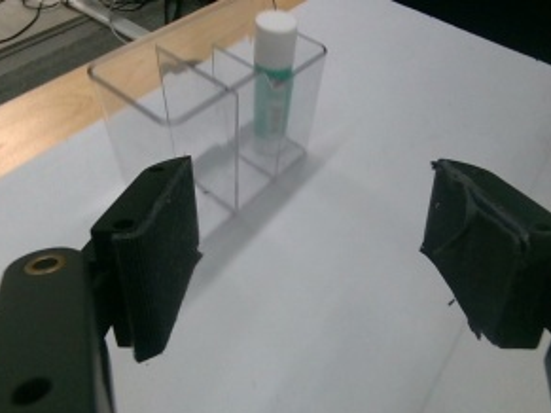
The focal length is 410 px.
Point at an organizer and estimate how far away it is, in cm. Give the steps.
Position in the image: (175, 82)
Edge pixels: (120, 164), (323, 63)
Span in pixels = √((323 - 120)² + (164 - 63)²) = 227 px
Physical span ≈ 13.7 cm
Distance = focal length · physical span / span in pixels = 410 · 13.7 / 227 = 24.7 cm
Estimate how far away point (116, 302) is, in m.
0.08
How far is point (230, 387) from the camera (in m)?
0.21
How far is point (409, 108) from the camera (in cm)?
36.8
